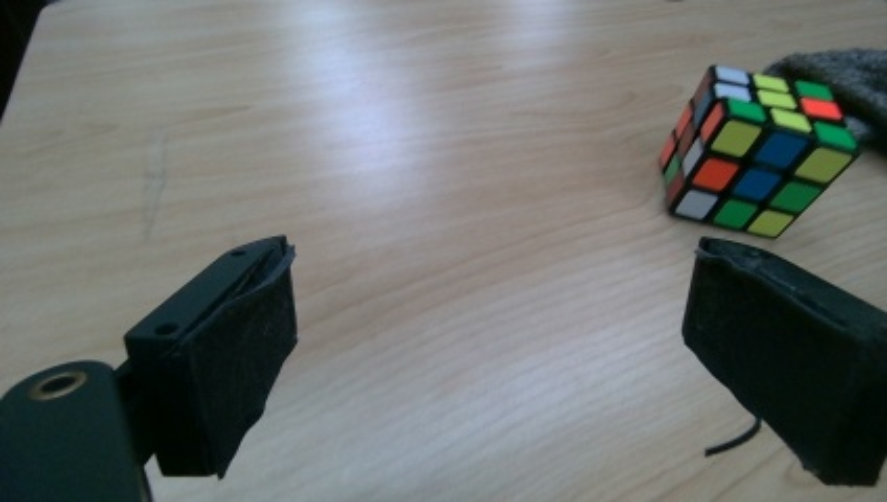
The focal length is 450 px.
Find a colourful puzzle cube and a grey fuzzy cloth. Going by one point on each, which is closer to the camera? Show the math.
Colourful puzzle cube: at (758, 151), depth ≈ 19.6 cm
Grey fuzzy cloth: at (852, 70), depth ≈ 29.2 cm
Depths: 19.6 < 29.2
Closer: colourful puzzle cube
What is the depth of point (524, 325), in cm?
18.3
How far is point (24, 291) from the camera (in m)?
0.17
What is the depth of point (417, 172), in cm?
24.1
